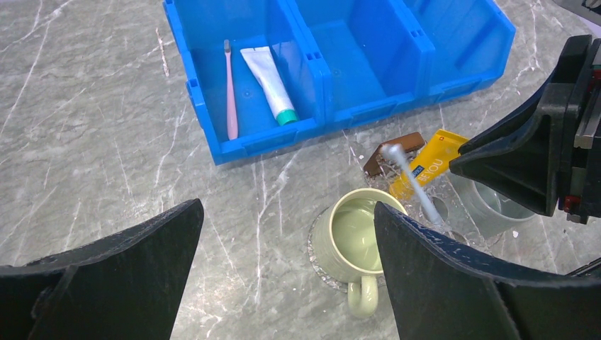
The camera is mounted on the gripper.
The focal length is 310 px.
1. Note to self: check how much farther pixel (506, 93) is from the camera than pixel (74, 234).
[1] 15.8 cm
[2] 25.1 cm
1
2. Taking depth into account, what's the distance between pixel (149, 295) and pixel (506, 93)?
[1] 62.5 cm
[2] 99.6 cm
1
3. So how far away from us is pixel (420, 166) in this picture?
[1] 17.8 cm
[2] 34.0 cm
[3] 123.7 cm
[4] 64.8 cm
2
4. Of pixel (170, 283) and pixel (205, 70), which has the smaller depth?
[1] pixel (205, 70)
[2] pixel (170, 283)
2
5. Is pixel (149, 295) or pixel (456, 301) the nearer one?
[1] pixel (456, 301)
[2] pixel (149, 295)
1
